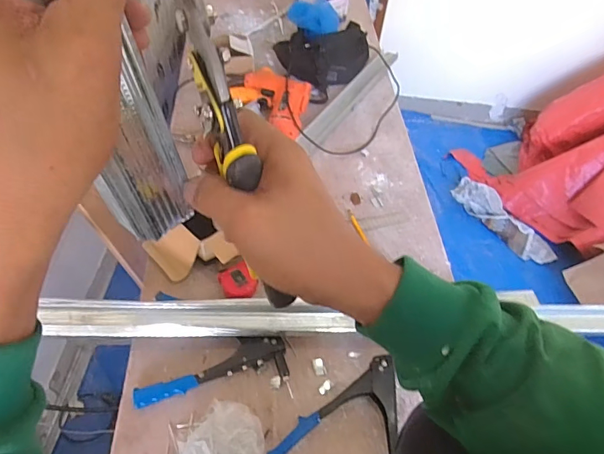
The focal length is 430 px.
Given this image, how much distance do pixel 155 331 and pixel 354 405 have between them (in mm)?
341

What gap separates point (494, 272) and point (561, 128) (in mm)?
692

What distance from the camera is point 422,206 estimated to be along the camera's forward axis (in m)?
0.948

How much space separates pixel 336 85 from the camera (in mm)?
1158

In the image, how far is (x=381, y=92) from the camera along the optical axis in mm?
1154

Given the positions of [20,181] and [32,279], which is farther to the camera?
[32,279]

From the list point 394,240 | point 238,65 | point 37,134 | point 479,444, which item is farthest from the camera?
point 238,65

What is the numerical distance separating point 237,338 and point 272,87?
0.604m

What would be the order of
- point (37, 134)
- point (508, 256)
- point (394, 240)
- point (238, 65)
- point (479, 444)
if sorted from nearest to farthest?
point (37, 134), point (479, 444), point (394, 240), point (238, 65), point (508, 256)

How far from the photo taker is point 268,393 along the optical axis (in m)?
0.687

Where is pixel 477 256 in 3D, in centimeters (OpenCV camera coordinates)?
(70.2, 11.8, 171.9)

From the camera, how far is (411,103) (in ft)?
7.175

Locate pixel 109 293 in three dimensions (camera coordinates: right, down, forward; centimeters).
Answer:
(-69.9, 24.0, 156.2)

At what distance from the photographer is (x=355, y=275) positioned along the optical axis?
0.842 ft

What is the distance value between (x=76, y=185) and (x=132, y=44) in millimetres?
81

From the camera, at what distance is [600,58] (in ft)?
5.961

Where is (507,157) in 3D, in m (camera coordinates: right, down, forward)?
(0.945, -0.319, 1.977)

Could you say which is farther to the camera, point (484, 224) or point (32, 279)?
point (484, 224)

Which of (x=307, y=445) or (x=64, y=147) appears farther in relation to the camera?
(x=307, y=445)

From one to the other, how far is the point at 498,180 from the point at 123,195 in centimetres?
188.4

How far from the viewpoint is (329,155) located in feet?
3.390

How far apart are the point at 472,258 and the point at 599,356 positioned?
155.2 cm

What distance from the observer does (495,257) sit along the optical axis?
5.602ft
